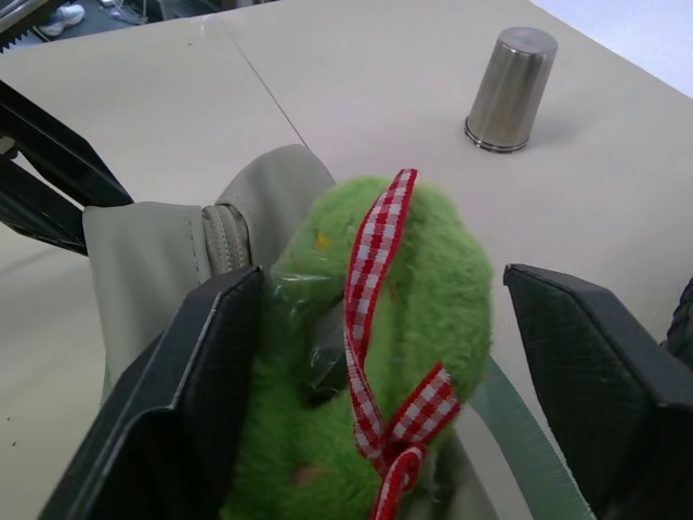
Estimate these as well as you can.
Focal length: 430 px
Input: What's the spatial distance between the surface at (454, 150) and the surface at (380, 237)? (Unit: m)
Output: 0.327m.
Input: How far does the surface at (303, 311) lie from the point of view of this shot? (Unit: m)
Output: 0.095m.
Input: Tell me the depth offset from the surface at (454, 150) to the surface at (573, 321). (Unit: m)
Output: -0.307m.
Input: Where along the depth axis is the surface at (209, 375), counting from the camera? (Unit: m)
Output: 0.064m.
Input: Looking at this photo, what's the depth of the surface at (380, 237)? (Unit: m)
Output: 0.080m.
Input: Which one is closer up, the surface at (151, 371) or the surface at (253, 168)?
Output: The surface at (151, 371).
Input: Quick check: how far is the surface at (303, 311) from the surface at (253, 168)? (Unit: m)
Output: 0.059m.
